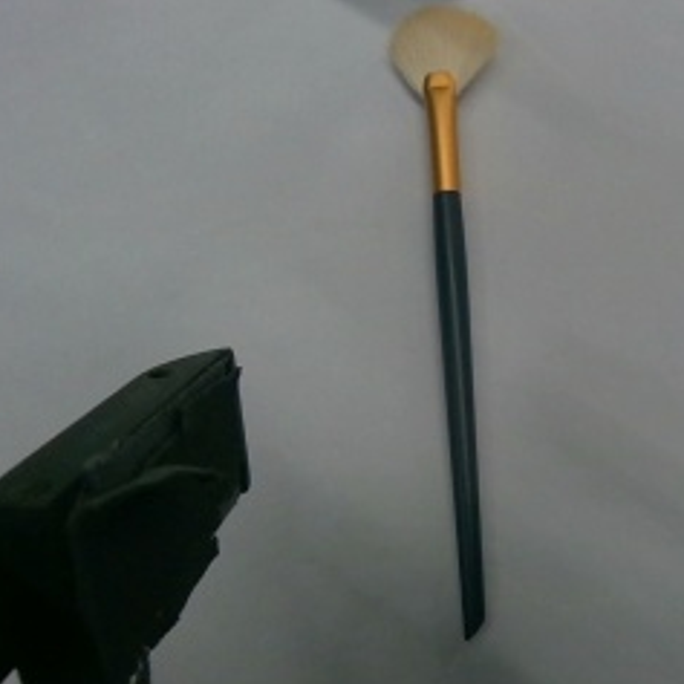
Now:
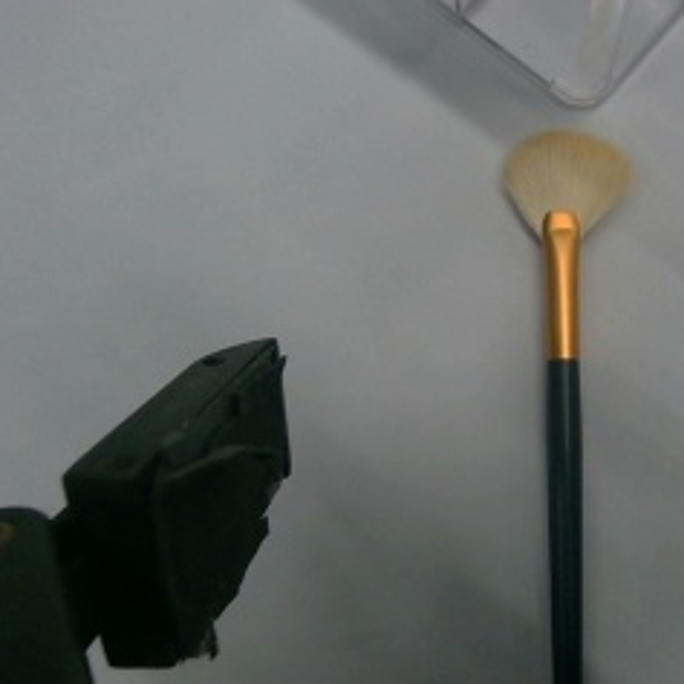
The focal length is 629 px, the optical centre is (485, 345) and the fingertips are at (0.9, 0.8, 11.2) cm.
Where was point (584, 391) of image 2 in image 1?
[467, 222]
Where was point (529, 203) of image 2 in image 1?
[412, 69]
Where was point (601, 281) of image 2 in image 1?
[480, 133]
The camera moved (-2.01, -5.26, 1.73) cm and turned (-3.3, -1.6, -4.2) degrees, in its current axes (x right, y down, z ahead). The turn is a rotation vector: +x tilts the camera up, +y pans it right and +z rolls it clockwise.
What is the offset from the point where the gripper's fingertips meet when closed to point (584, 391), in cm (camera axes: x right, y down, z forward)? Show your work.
Match in image 1: (467, 222)
Lens distortion: small
Corrected for the turn = (467, 222) rotated by (3.3, 1.6, 4.2) degrees = (495, 184)
Parallax in y = 184 − 391 = -207 px
Pixels from centre = 184 − 345 = -161 px
Depth = (focal length × move down − pixels from centre × move ahead) ÷ parallax = (629 × (-5.26) − (-161) × 1.73) ÷ (-207) = (-3308.54 − (-278.53)) ÷ (-207) = -3030.01 ÷ (-207) = 14.6 cm
Right of the camera = (x − centre x) × depth ÷ focal length = (584 − 485) × 14.6 ÷ 629 = 2.3 cm
Down from the camera = (y − centre y) × depth ÷ focal length = (391 − 345) × 14.6 ÷ 629 = 1.1 cm
From the fingertips = (right, down, depth) − fingertips = (2.3, 1.1, 14.6) − (0.9, 0.8, 11.2) = (1.4, 0.3, 3.4) cm
Between the fingers? no
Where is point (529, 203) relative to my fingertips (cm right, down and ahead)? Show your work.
Match in image 1: (412, 69)
Lens distortion: small
Corrected for the turn = (412, 69) rotated by (3.3, 1.6, 4.2) degrees = (450, 21)
Parallax in y = 21 − 203 = -182 px
Pixels from centre = 21 − 345 = -324 px
Depth = (focal length × move down − pixels from centre × move ahead) ÷ parallax = (629 × (-5.26) − (-324) × 1.73) ÷ (-182) = (-3308.54 − (-560.52)) ÷ (-182) = -2748.02 ÷ (-182) = 15.1 cm
Right of the camera = (x − centre x) × depth ÷ focal length = (529 − 485) × 15.1 ÷ 629 = 1.1 cm
Down from the camera = (y − centre y) × depth ÷ focal length = (203 − 345) × 15.1 ÷ 629 = -3.4 cm
From the fingertips = (right, down, depth) − fingertips = (1.1, -3.4, 15.1) − (0.9, 0.8, 11.2) = (0.2, -4.2, 3.9) cm
Between the fingers? no
